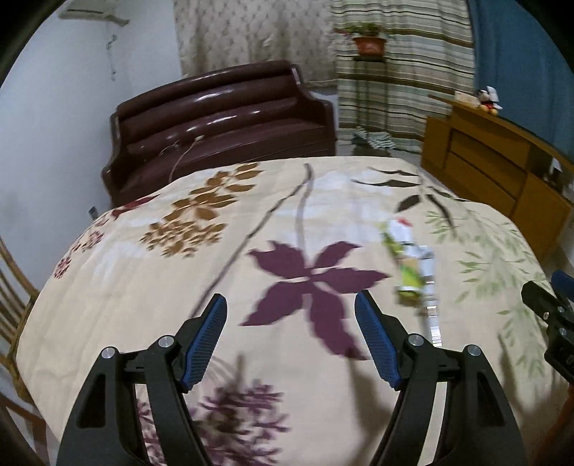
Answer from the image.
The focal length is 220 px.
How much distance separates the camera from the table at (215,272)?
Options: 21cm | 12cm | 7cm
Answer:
21cm
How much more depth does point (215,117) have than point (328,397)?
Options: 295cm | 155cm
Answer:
155cm
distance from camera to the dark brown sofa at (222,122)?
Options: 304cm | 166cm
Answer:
166cm
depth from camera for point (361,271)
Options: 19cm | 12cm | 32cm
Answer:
19cm
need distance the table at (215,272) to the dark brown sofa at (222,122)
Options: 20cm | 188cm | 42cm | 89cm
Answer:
188cm
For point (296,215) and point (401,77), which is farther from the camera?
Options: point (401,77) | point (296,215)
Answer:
point (401,77)
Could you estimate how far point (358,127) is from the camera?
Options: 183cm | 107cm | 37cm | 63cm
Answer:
183cm
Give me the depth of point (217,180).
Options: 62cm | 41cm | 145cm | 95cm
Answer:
41cm
